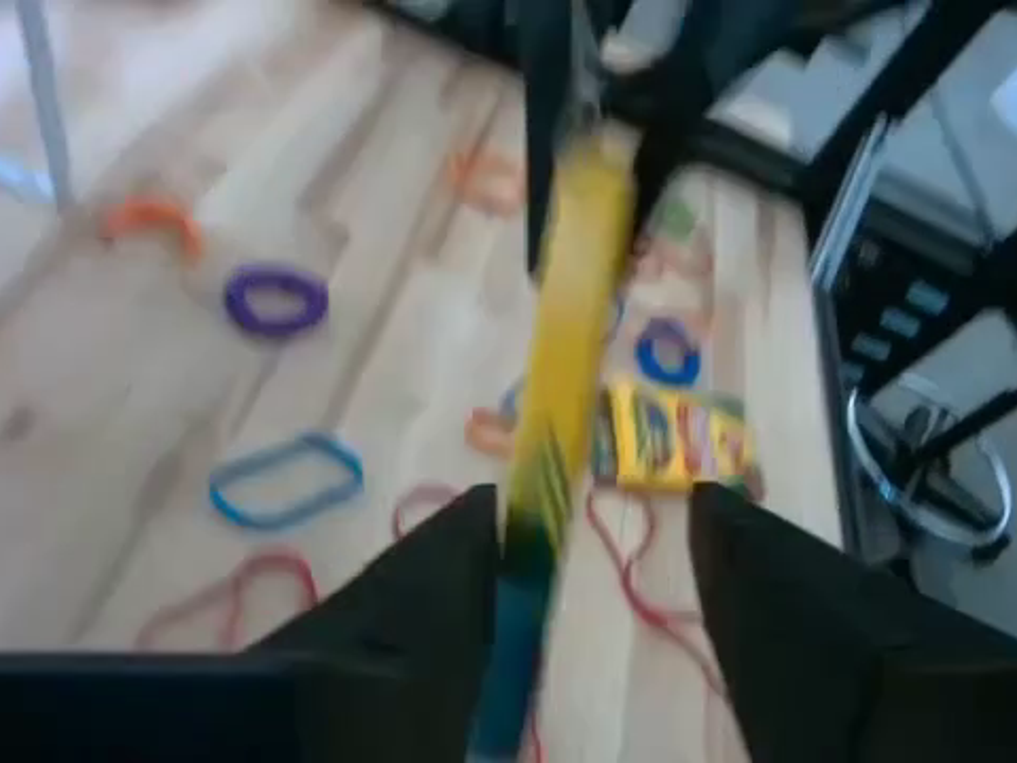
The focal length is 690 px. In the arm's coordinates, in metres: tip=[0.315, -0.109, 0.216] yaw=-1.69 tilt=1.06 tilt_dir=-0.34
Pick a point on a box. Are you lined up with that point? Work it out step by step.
Box: pixel (564, 318)
Spot straight below the gripper: (361, 760)
Gap right in the picture ≈ -0.011 m, ignoring height (the point only appears right of the landing spot because of the viewpoint)
Gap up in the picture ≈ 0.026 m
Picture right, in the arm's axes = (cos(yaw), sin(yaw)) = (cos(-1.69), sin(-1.69)) = (-0.119, -0.993)
Picture up, in the arm's axes = (-sin(yaw), cos(yaw)) = (0.993, -0.119)
Move = gap right × picture right + gap up × picture up = -0.011 × (-0.119, -0.993) + 0.026 × (0.993, -0.119) = (0.027, 0.008) m
Goal = tip + move = (0.315, -0.109) + (0.027, 0.008) = (0.342, -0.101) m
Length of the move = √(0.027² + 0.008²) = 0.028 m
Lined up (within 0.02 m)? 0.028 ≥ 0.02, so no
